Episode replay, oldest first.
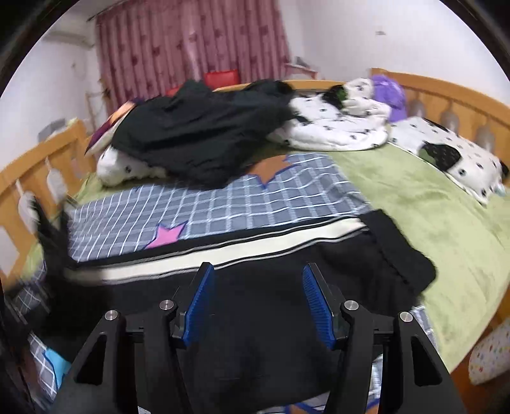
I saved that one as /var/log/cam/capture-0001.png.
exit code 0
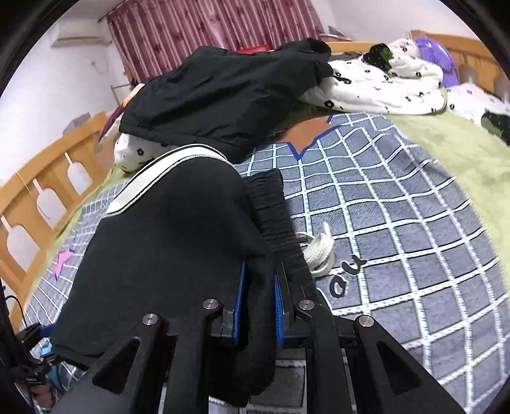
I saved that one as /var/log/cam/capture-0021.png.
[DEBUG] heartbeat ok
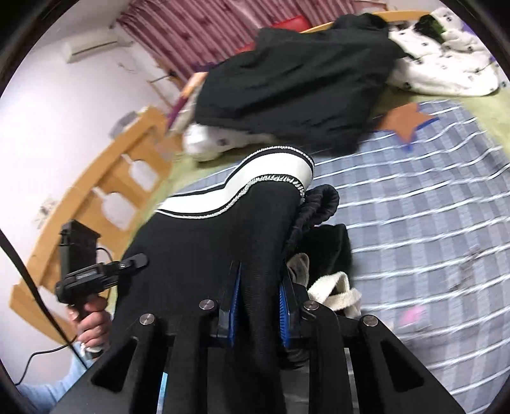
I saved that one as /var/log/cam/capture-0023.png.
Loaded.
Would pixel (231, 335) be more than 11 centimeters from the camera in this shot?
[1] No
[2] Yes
1
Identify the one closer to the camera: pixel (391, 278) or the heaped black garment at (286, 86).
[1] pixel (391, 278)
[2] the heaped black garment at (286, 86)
1
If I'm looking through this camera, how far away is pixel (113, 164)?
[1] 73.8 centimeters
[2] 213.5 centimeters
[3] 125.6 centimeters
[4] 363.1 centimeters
1
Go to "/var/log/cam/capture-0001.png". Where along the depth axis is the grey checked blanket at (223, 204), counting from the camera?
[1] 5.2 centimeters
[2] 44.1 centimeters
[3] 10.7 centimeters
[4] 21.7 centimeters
2
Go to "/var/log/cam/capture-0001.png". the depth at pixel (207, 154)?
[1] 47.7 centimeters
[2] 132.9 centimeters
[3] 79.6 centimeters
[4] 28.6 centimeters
1
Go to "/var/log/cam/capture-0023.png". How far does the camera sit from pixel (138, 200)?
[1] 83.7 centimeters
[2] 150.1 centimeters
1
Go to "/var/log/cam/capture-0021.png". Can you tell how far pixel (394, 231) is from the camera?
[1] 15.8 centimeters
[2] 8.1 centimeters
1
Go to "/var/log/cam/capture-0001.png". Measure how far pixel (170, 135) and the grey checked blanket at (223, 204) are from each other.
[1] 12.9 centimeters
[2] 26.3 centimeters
2
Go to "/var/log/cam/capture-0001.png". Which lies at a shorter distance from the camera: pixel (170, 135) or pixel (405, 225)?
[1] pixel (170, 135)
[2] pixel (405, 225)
2
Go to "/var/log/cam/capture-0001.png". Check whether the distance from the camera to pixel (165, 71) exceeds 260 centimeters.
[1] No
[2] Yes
1
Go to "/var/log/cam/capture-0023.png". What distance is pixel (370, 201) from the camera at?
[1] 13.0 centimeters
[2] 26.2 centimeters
2
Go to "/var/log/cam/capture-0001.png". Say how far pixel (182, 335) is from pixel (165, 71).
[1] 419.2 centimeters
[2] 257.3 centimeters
2
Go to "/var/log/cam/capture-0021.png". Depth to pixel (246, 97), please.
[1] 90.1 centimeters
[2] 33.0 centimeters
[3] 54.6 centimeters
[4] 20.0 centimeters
2
